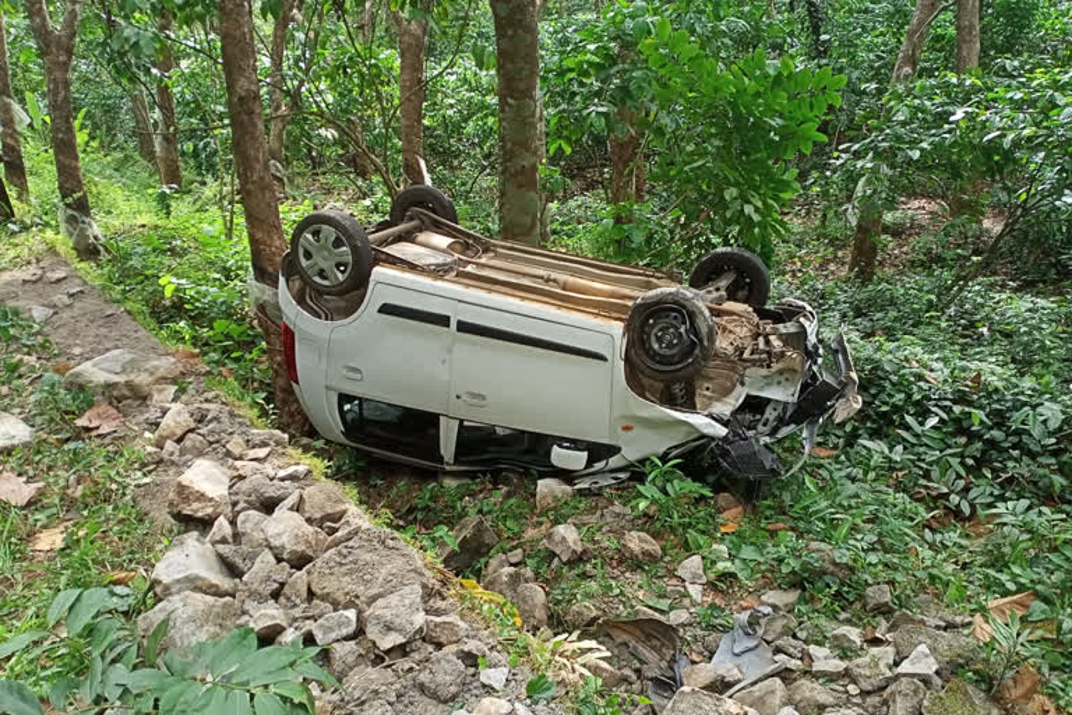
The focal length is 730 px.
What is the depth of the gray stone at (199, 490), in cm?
354.9
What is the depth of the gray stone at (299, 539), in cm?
336.7
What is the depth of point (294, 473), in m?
4.06
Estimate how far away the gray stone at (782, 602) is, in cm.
398.8
